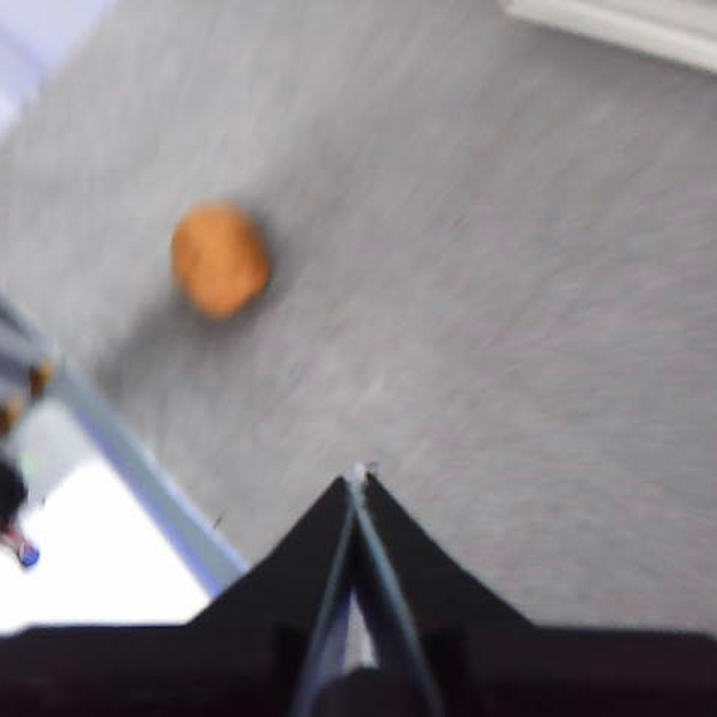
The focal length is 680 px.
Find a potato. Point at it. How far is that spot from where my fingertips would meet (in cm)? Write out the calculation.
Where the fingertips would meet: at (360, 491), depth ≈ 13.4 cm
Potato: at (221, 260), depth ≈ 45.8 cm
Ahead = object depth - fingertip depth = 45.8 - 13.4 = 32.4 cm
Right of the fingertips ≈ -9.4 cm
Down from the fingertips ≈ -9.3 cm
Distance = √(ahead² + right² + down²) = √(32.4² + (-9.4)² + (-9.3)²) = 35.0 cm
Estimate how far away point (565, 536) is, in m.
0.33
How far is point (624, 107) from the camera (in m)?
0.42
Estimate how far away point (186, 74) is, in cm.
64.5
